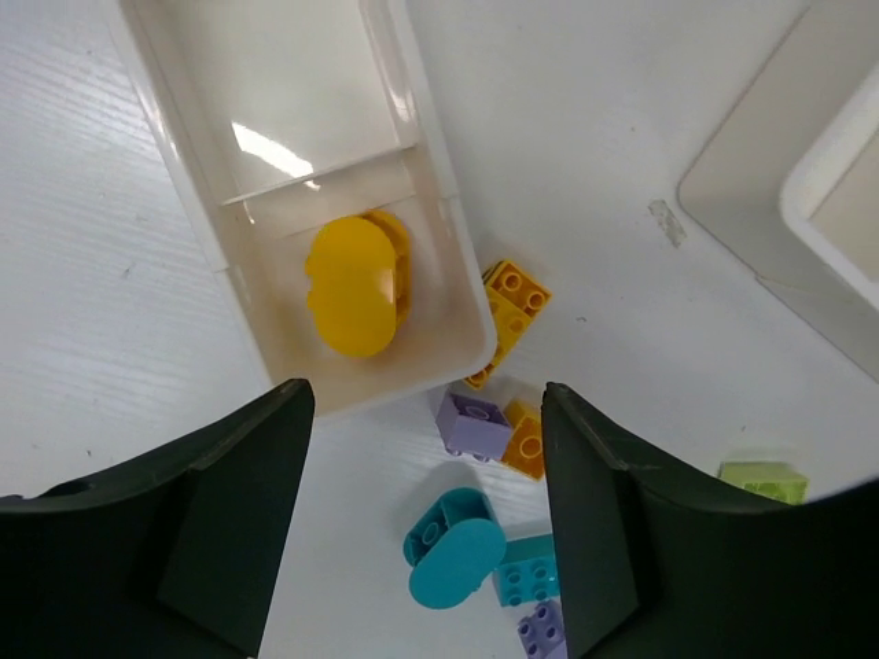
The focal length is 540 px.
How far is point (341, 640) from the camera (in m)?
0.333
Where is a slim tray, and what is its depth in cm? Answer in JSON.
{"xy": [295, 69], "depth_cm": 24.1}
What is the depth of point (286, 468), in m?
0.128
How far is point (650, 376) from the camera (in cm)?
31.9
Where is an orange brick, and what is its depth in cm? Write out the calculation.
Position in the image: (355, 288)
Edge pixels: (354, 216), (360, 358)
Size in pixels = sqrt((360 - 354)^2 + (358 - 216)^2) = 142 px
Actual size: about 6.4 cm
Depth = focal length * actual size / size in pixels = 540 * 6.4 / 142 = 24.3 cm
